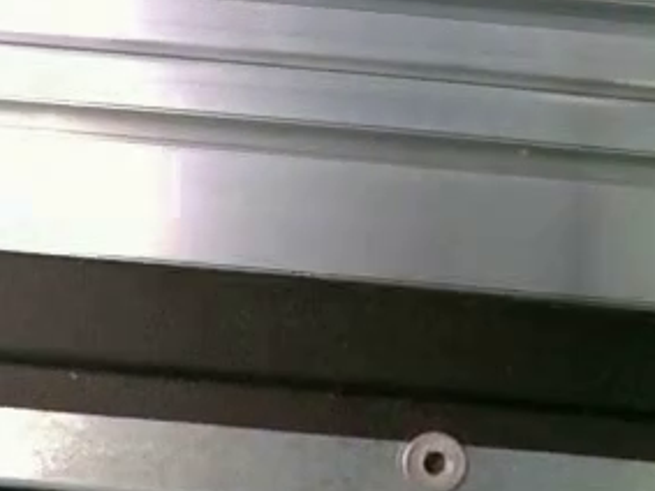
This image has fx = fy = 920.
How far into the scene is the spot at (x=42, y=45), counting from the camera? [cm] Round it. About 25 cm
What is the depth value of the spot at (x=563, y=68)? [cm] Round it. About 25 cm
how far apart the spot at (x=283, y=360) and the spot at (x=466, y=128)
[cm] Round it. About 18 cm
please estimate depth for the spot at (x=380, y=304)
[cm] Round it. About 7 cm
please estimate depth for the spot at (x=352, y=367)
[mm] About 71 mm
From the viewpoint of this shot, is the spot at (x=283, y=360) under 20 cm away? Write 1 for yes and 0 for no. 1
